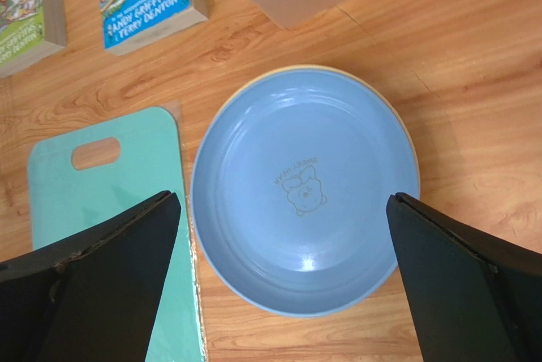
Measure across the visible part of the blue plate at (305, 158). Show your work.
Physical span ≈ 19.9 cm
Edges: (264, 308), (341, 71)
Span in pixels = sqrt((341 - 264)^2 + (308 - 71)^2) = 249 px
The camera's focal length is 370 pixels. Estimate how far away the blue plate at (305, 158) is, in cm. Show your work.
Depth = focal length * physical span / span in pixels = 370 * 19.9 / 249 = 29.6 cm
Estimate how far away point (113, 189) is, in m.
0.423
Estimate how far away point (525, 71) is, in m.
0.269
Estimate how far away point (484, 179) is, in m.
0.276
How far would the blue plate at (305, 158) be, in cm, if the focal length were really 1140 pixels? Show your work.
Depth = focal length * physical span / span in pixels = 1140 * 19.9 / 249 = 91.1 cm
